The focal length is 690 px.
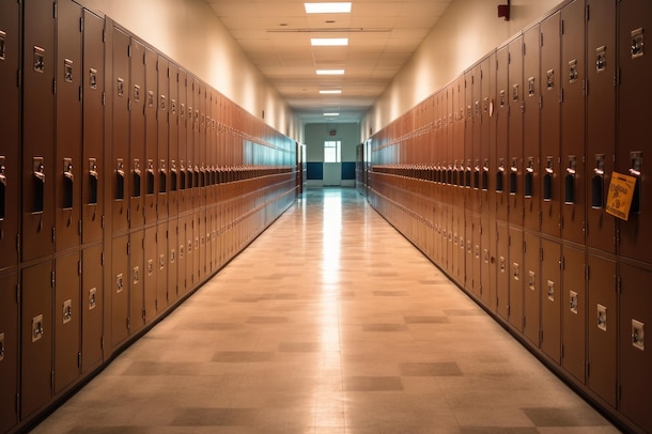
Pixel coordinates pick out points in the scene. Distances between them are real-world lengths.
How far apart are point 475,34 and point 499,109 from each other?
7.50 ft

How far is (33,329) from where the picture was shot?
133 inches

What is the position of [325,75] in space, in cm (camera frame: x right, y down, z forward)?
(-1, -340, 1646)

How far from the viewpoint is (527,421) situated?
141 inches

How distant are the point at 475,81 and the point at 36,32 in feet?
14.4

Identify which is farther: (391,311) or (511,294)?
(391,311)

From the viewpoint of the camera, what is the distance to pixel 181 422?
11.8ft

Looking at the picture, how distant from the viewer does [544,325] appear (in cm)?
457

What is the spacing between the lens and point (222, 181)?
9.34 metres

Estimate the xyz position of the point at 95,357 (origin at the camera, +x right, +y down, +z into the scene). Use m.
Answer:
(-1.45, 0.88, 4.33)

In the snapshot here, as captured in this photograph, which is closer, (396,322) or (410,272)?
(396,322)

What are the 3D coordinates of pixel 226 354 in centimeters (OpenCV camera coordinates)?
(-72, 99, 498)

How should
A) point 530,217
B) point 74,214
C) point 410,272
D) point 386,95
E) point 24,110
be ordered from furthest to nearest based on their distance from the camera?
point 386,95
point 410,272
point 530,217
point 74,214
point 24,110

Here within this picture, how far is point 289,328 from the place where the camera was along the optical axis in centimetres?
578

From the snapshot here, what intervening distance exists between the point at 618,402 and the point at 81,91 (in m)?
3.37

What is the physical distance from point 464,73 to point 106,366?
15.3 feet

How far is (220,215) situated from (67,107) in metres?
5.41

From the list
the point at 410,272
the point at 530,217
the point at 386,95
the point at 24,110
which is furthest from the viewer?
the point at 386,95

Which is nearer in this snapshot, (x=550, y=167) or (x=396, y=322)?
(x=550, y=167)

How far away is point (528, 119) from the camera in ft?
15.9

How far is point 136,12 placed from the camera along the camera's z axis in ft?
19.5

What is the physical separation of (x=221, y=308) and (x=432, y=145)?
14.0ft

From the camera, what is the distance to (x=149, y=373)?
14.7 ft
